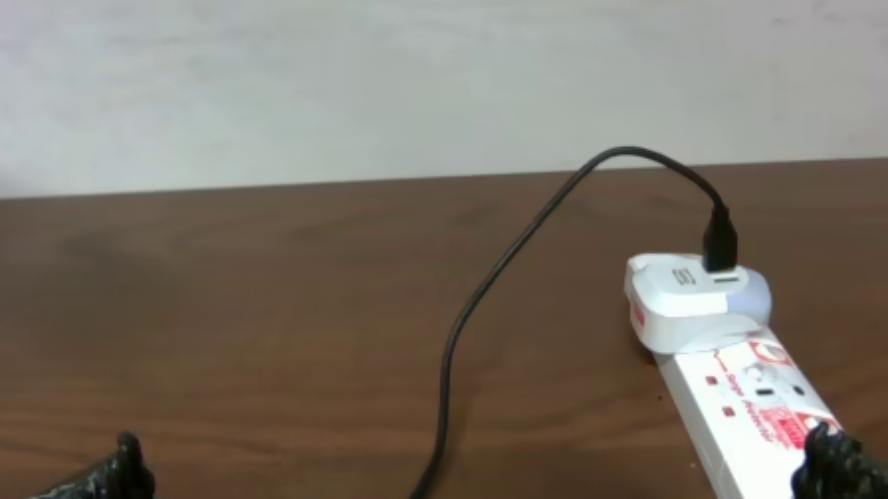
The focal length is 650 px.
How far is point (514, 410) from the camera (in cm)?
34.1
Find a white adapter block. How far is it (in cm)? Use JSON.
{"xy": [752, 406], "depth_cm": 29.8}
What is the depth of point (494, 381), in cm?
36.2
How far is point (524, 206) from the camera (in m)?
0.555
